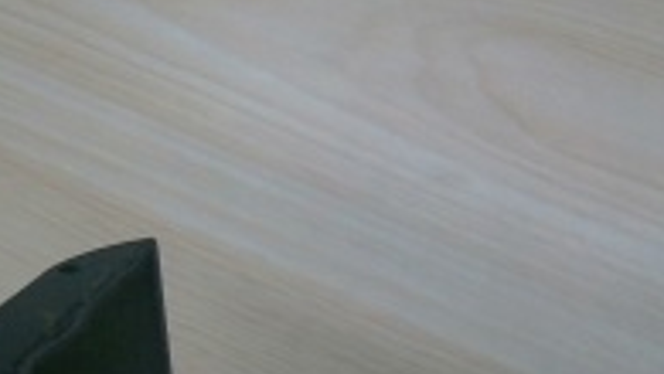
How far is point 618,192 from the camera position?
0.148 meters

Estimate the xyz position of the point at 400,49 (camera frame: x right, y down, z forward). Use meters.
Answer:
(0.017, -0.033, 0.178)

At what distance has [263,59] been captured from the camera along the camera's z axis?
7.22 inches

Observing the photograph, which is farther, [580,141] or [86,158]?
[86,158]

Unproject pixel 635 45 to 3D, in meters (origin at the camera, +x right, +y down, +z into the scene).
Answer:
(0.071, -0.033, 0.167)

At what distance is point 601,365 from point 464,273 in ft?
0.104

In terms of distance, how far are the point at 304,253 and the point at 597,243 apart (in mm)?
60

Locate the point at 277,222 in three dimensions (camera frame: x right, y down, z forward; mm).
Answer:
(-11, 8, 159)

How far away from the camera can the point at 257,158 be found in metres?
0.169

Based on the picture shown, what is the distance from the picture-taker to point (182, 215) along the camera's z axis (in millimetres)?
164

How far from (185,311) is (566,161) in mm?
85

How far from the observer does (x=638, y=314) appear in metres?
0.134

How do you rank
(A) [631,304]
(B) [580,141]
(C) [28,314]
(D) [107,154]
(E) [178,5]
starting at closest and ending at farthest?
1. (C) [28,314]
2. (A) [631,304]
3. (B) [580,141]
4. (D) [107,154]
5. (E) [178,5]

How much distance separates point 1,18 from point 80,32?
23 millimetres

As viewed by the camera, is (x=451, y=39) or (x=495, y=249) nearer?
(x=495, y=249)

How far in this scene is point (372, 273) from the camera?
14.9cm

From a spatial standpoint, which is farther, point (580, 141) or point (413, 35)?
point (413, 35)

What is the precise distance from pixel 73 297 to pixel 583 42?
13.4 centimetres

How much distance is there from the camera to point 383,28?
7.17 inches

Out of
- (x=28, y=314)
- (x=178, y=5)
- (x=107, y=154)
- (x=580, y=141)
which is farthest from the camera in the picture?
(x=178, y=5)

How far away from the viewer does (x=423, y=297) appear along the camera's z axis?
0.144 metres

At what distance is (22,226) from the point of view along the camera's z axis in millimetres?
170

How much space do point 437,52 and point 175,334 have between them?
0.283 feet
